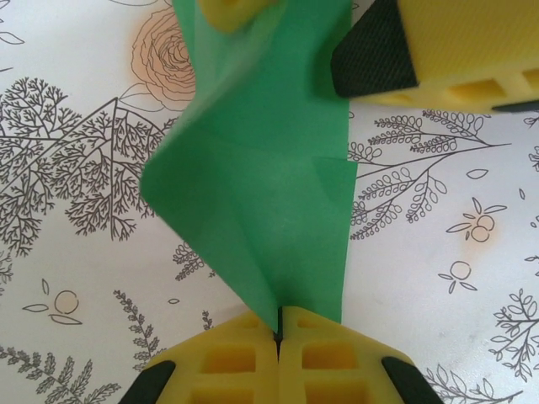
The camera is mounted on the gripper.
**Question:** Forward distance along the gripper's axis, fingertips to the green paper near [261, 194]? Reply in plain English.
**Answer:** Along the gripper's pointing direction, the green paper near [261, 194] lies ahead of the fingertips by 0.4 inches.

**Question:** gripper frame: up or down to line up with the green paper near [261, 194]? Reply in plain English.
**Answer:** To aim directly at the green paper near [261, 194], the end effector must shift, in its own frame, up.

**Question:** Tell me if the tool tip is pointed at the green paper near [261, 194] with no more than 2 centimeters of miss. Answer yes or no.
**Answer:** no

